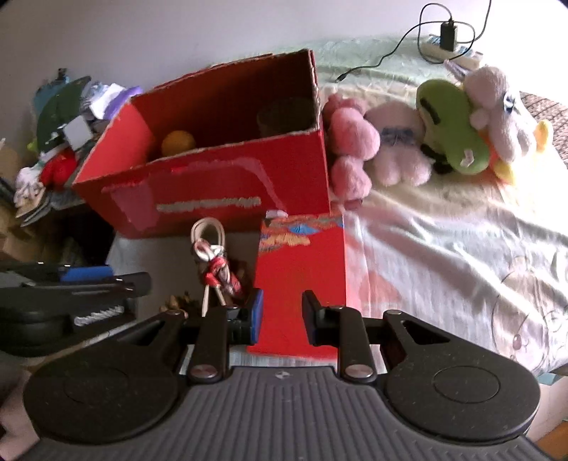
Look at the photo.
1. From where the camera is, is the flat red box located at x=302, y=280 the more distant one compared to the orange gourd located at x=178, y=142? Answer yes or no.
No.
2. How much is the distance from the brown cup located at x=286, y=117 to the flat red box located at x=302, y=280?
213 mm.
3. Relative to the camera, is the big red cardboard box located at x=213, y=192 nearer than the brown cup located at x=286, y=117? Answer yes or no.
Yes.
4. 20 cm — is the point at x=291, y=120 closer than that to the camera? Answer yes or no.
No.
